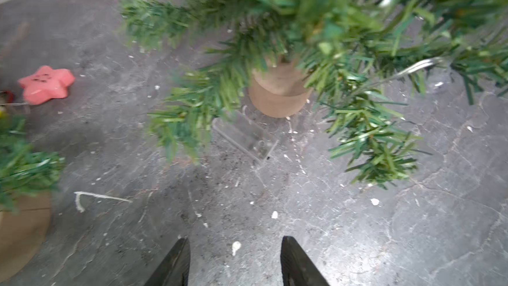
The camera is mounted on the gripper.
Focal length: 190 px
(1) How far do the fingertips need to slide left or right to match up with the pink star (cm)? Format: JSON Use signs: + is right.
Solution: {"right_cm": -25.1}
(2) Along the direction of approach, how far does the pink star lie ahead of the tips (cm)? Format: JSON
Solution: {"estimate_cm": 20.0}
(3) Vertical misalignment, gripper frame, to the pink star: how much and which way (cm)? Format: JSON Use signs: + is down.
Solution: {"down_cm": -3.3}
